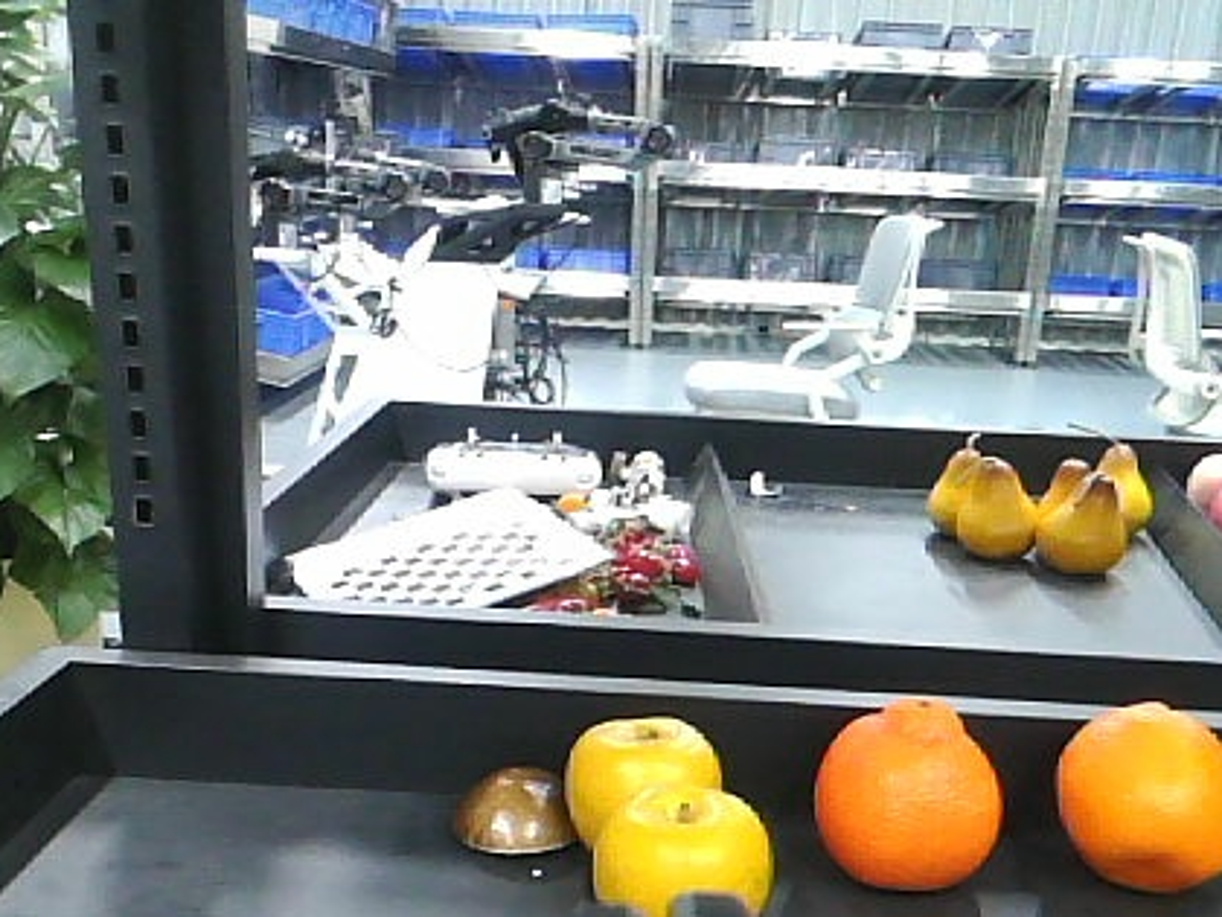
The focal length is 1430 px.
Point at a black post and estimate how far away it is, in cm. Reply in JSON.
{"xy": [161, 71], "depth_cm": 75.1}
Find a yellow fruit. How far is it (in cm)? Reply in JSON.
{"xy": [673, 842], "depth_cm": 65.0}
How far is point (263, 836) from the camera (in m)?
0.767
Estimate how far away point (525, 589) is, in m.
1.081
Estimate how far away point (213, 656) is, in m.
0.824
